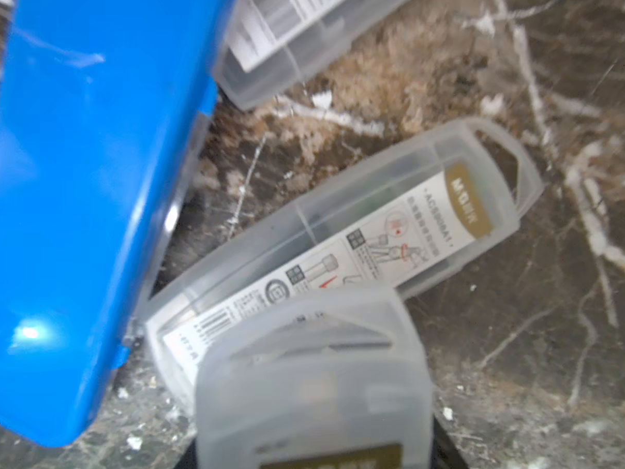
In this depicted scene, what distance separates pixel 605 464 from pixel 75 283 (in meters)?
0.213

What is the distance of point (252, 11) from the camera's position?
0.099 metres

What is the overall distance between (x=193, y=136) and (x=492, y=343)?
130mm

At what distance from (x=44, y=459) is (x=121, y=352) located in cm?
6.6

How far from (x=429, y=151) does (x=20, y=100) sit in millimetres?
115

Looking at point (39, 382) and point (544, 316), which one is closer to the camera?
point (39, 382)

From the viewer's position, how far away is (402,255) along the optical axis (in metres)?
0.112

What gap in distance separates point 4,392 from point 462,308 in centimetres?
16.0

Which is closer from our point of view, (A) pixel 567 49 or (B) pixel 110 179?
(B) pixel 110 179

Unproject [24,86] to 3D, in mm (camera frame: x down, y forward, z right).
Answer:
(-36, 91, -75)

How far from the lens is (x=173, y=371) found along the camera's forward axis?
0.381ft

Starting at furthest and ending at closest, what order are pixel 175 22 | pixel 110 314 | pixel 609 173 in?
pixel 609 173
pixel 110 314
pixel 175 22

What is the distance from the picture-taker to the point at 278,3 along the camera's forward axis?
0.325 ft

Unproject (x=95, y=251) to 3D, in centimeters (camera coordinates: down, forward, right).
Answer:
(0.4, 10.1, -6.2)

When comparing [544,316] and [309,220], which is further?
[544,316]

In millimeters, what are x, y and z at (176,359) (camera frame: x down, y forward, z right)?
(38, 115, -44)

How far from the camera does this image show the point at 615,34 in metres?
0.120

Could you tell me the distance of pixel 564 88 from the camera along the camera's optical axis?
0.123 meters

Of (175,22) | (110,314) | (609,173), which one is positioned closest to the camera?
(175,22)

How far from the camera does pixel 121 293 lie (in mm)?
106

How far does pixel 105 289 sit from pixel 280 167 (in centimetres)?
6.6

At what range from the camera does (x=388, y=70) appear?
12.1 centimetres

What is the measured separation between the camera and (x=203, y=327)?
0.114 meters
